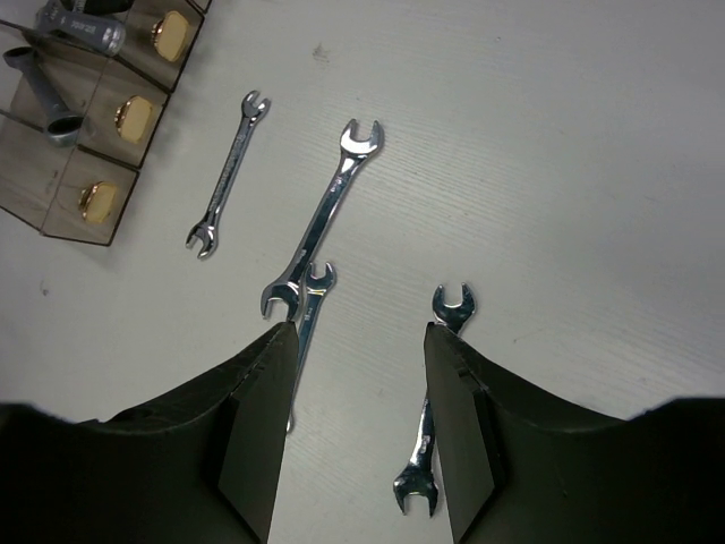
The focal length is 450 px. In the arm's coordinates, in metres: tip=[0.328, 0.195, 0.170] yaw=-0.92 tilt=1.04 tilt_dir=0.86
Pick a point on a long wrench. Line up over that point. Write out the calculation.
Long wrench: at (325, 214)
Spot straight below the gripper: (443, 335)
Error right in the image ≈ -0.087 m
Error up in the image ≈ 0.092 m
Image right, in the arm's axes = (cos(yaw), sin(yaw)) = (cos(-0.92), sin(-0.92)) = (0.606, -0.796)
Image up, in the arm's axes = (-sin(yaw), cos(yaw)) = (0.796, 0.606)
Move = error right × image right + error up × image up = -0.087 × (0.606, -0.796) + 0.092 × (0.796, 0.606) = (0.021, 0.125) m
Target = tip + move = (0.328, 0.195) + (0.021, 0.125) = (0.349, 0.320) m
Length of the move = √(0.021² + 0.125²) = 0.127 m
Lined up before moving (within 0.02 m)? 0.127 ≥ 0.02, so no
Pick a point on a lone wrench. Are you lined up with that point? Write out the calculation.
Lone wrench: at (454, 317)
Spot straight below the gripper: (443, 335)
Error right in the image ≈ 0.008 m
Error up in the image ≈ 0.012 m
Image right, in the arm's axes = (cos(yaw), sin(yaw)) = (cos(-0.92), sin(-0.92)) = (0.606, -0.796)
Image up, in the arm's axes = (-sin(yaw), cos(yaw)) = (0.796, 0.606)
Move = error right × image right + error up × image up = 0.008 × (0.606, -0.796) + 0.012 × (0.796, 0.606) = (0.014, 0.001) m
Target = tip + move = (0.328, 0.195) + (0.014, 0.001) = (0.342, 0.196) m
Length of the move = √(0.014² + 0.001²) = 0.014 m
Lined up (within 0.02 m)? 0.014 < 0.02, so yes
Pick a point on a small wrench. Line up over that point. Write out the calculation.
Small wrench: at (228, 172)
Spot straight below the gripper: (443, 335)
Error right in the image ≈ -0.179 m
Error up in the image ≈ 0.139 m
Image right, in the arm's axes = (cos(yaw), sin(yaw)) = (cos(-0.92), sin(-0.92)) = (0.606, -0.796)
Image up, in the arm's axes = (-sin(yaw), cos(yaw)) = (0.796, 0.606)
Move = error right × image right + error up × image up = -0.179 × (0.606, -0.796) + 0.139 × (0.796, 0.606) = (0.002, 0.227) m
Target = tip + move = (0.328, 0.195) + (0.002, 0.227) = (0.330, 0.422) m
Length of the move = √(0.002² + 0.227²) = 0.227 m
Lined up before moving (within 0.02 m)? 0.227 ≥ 0.02, so no
